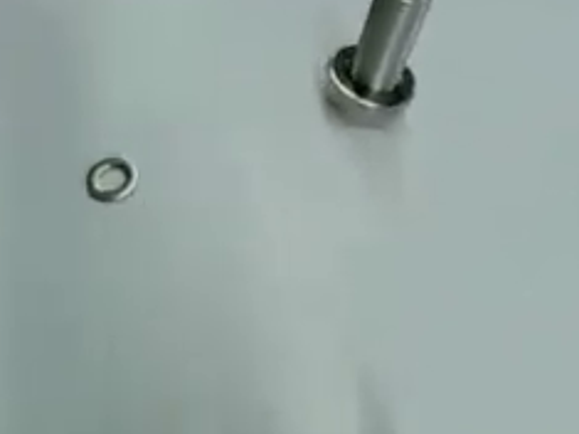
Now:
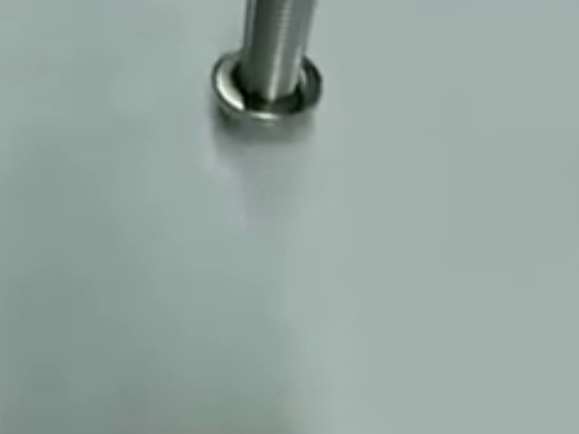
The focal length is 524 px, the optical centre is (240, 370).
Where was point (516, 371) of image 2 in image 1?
[564, 326]
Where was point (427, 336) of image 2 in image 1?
[496, 293]
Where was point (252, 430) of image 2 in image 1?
[365, 357]
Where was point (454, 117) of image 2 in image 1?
[511, 120]
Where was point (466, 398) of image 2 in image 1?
[527, 344]
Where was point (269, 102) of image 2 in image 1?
[373, 92]
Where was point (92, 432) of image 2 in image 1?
[230, 354]
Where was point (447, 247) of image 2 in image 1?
[509, 224]
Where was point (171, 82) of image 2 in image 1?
[281, 70]
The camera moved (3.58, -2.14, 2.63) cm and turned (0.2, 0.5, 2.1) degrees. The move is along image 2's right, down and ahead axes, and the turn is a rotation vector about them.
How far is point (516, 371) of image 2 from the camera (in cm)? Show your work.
Match in image 1: (564, 326)
Lens distortion: too large to triangulate
Estimated depth ≈ 15.1 cm
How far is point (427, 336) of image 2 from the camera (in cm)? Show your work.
Match in image 1: (496, 293)
Lens distortion: too large to triangulate
Estimated depth ≈ 15.1 cm
